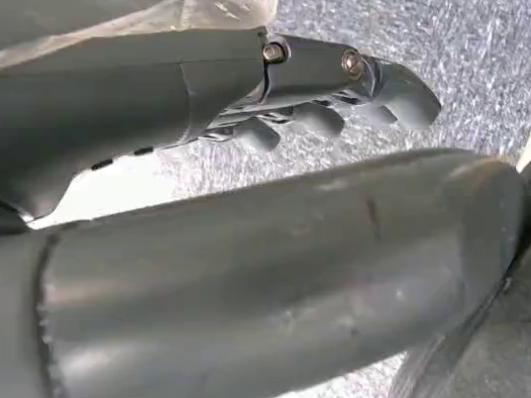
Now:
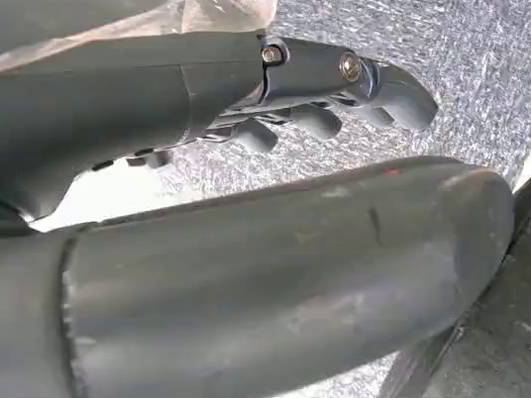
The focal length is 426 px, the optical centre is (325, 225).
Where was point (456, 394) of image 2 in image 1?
[503, 349]
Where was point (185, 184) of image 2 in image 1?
[184, 162]
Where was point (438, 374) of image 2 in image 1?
[482, 330]
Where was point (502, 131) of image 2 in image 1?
[508, 101]
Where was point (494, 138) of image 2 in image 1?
[499, 108]
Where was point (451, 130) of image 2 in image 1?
[455, 101]
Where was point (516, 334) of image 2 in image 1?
out of view
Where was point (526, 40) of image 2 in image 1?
out of view
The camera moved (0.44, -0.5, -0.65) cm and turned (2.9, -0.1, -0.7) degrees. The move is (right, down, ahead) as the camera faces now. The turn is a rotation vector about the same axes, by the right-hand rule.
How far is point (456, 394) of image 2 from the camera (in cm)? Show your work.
Match in image 1: (503, 349)
Lens distortion: small
With the camera's turn undone = (503, 349) rotated by (-2.9, 0.1, 0.7) degrees = (505, 375)
Disparity in x = 505 - 456 = 49 px
Pixels from centre = 505 - 325 = 180 px
Depth = (focal length · move right - pixels from centre · move ahead) / disparity = (426 · 0.44 - 180 · (-0.65)) / 49 = (187.44 - (-117)) / 49 = 304.44 / 49 = 6.2 cm
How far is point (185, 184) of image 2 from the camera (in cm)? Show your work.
Match in image 1: (184, 162)
Lens distortion: small
With the camera's turn undone = (184, 162) rotated by (-2.9, 0.1, 0.7) degrees = (186, 182)
Disparity in y = 182 - 184 = -2 px, too small to triangulate
Depth by eye ≈ 93.4 cm
